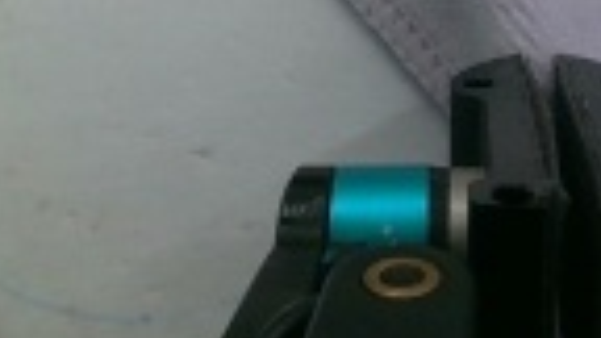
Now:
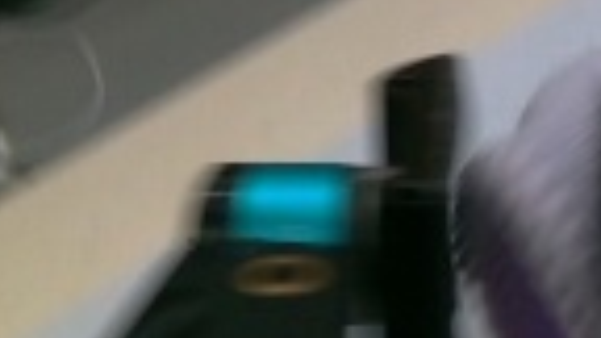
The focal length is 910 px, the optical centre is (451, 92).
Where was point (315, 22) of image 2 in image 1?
out of view
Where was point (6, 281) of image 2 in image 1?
out of view
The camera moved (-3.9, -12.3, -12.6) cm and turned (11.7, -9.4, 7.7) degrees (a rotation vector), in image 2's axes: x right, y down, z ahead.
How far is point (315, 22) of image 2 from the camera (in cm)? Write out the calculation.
Same point in image 1: out of view, so can't triangulate
Depth ~ 41.9 cm
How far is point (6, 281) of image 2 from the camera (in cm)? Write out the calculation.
Same point in image 1: out of view, so can't triangulate
Depth ~ 35.6 cm
